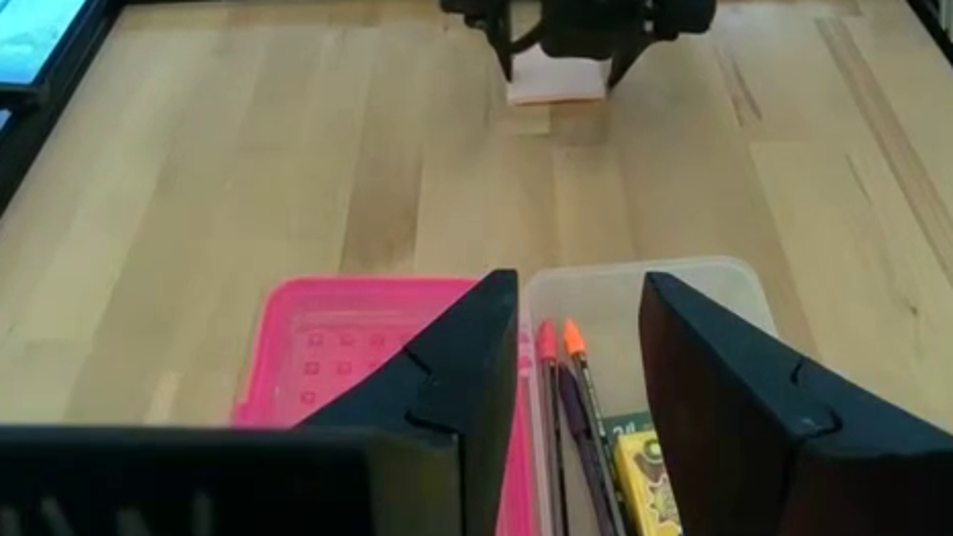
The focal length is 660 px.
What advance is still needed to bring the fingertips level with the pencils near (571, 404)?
Around 0.193 m.

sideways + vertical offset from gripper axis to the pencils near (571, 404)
0.016 m right; 0.170 m down.

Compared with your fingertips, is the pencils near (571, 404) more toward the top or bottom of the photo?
Bottom.

